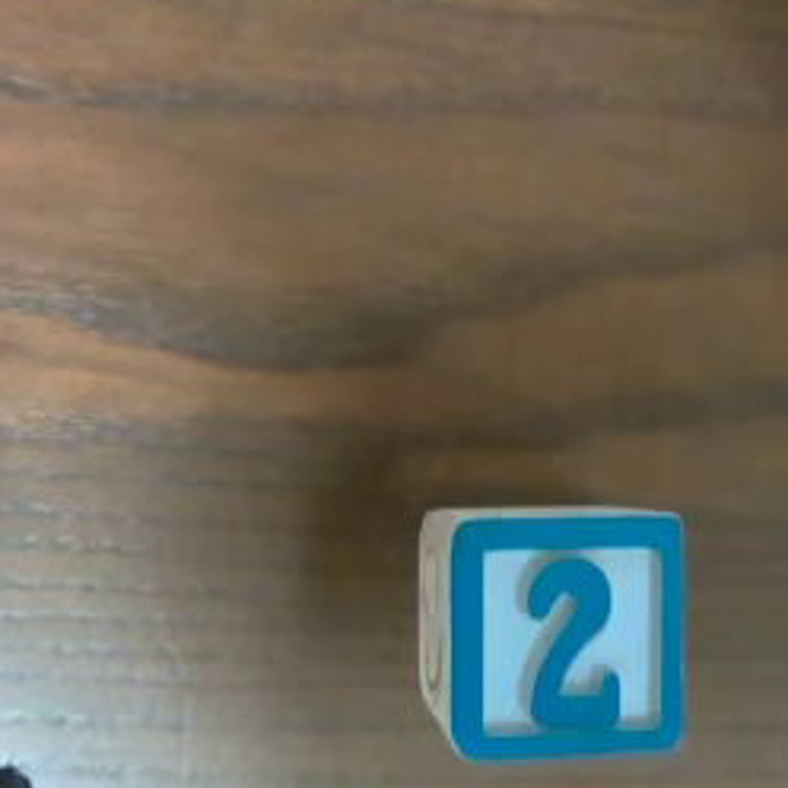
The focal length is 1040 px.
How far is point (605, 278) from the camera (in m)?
0.159
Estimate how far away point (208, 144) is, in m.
0.148
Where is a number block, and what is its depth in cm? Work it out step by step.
Pixel: (548, 583)
Opposite edges: (552, 509), (552, 757)
Size in pixels = 757 - 509 = 248 px
Real size: about 3.0 cm
Depth = focal length * real size / size in pixels = 1040 * 3.0 / 248 = 12.6 cm
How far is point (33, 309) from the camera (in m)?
0.144
